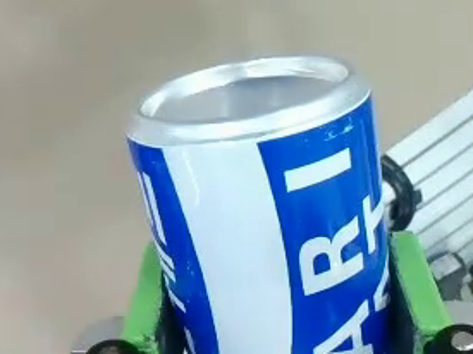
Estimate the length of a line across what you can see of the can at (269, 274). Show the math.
Physical size ≈ 4.5 cm
Opposite edges: (165, 288), (389, 259)
Size in pixels = √((389 − 165)² + (288 − 259)²) = 226 px
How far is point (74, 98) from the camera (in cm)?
40.3
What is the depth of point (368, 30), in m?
0.417
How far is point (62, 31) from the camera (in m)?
0.383
